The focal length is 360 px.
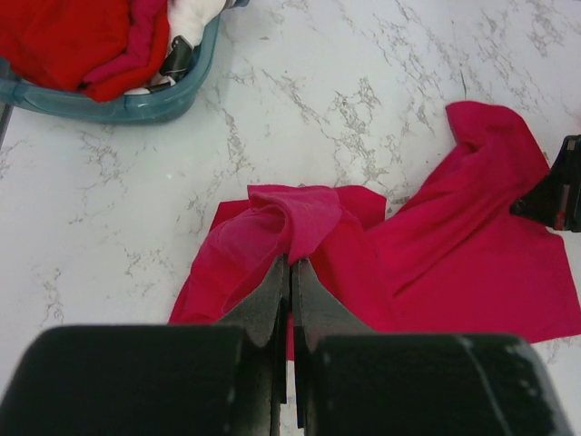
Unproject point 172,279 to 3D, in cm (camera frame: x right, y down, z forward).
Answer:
(-13.2, 6.4, 37.9)

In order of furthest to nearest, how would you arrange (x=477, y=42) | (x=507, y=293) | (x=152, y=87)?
1. (x=477, y=42)
2. (x=507, y=293)
3. (x=152, y=87)

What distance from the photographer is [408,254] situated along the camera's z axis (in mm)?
401

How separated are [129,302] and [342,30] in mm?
462

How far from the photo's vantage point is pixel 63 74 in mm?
321

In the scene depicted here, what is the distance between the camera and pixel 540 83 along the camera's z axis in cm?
54.2

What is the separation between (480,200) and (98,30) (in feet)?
1.51

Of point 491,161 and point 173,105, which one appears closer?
point 173,105

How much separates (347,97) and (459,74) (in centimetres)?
18.5

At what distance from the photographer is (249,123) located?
0.45m

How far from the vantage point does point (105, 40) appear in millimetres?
334

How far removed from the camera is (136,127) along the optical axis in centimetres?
42.6

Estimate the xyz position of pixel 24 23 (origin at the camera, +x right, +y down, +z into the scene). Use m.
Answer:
(-0.274, -0.198, 0.355)

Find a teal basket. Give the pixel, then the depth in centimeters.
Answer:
(118,107), 34.3 centimeters

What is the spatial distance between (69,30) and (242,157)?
21.3 cm

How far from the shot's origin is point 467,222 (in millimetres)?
428

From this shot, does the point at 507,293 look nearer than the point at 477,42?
Yes

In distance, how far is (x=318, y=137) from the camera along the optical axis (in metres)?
0.46
